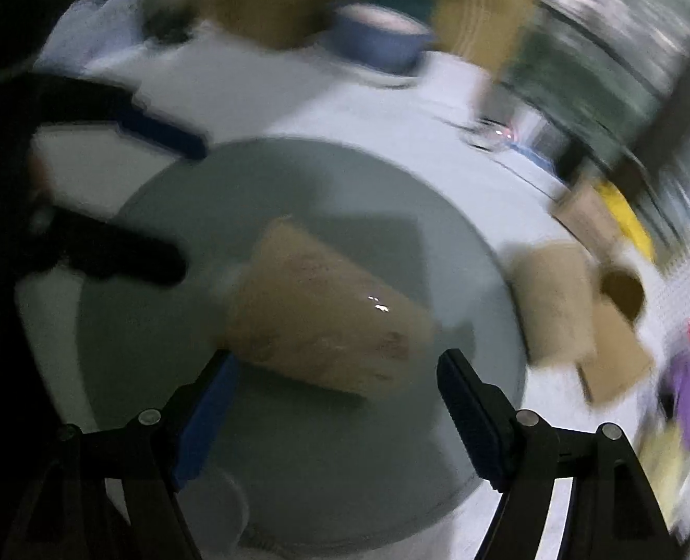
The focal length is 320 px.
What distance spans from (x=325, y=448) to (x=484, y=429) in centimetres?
9.9

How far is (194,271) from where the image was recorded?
7.00 inches

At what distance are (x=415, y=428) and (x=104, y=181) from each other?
0.909 ft

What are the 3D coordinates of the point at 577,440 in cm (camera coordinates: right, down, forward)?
(6.4, 4.5, 6.4)

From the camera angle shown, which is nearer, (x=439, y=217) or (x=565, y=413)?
(x=565, y=413)

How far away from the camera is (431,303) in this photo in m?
0.216

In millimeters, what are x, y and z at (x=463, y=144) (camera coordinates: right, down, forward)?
(158, -177, 378)

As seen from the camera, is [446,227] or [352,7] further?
[352,7]

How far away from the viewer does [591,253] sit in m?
0.328

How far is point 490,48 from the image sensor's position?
1.194 ft

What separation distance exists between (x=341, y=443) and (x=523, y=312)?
16.2 cm

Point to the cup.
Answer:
[322, 322]

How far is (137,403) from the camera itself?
5.12 inches

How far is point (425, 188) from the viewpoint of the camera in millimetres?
286

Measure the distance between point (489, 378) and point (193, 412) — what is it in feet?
0.612

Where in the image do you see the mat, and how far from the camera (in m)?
[384,196], 0.261 m

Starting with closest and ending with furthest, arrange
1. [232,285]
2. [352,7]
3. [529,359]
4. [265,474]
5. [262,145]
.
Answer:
[265,474]
[232,285]
[529,359]
[262,145]
[352,7]

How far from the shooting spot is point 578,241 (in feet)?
1.101

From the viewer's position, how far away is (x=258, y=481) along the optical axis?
0.131 meters
